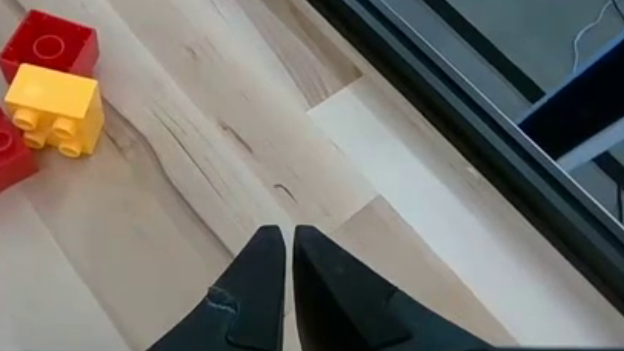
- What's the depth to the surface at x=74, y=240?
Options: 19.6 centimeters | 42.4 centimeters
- 19.6 centimeters
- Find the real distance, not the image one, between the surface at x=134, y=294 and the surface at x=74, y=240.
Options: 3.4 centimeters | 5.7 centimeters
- 3.4 centimeters
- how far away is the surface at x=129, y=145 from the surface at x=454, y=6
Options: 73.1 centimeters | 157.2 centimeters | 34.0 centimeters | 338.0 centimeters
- 157.2 centimeters
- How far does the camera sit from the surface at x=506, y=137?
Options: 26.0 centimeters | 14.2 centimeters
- 26.0 centimeters
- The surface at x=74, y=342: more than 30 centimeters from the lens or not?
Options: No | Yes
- No
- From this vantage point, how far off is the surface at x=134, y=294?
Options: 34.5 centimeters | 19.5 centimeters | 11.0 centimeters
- 19.5 centimeters
